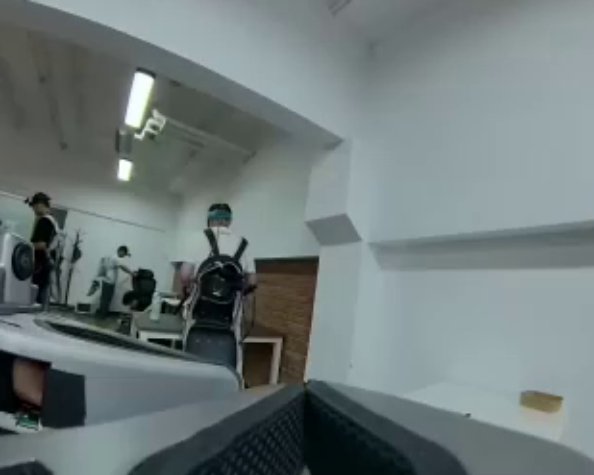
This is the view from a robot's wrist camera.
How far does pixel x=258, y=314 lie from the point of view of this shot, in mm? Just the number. 2993
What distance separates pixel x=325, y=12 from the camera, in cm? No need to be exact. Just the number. 188
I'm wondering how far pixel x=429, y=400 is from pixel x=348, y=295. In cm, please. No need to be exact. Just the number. 83
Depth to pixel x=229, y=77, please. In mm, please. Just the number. 1395
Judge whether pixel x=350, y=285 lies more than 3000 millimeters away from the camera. no
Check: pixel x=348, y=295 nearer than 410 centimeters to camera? yes
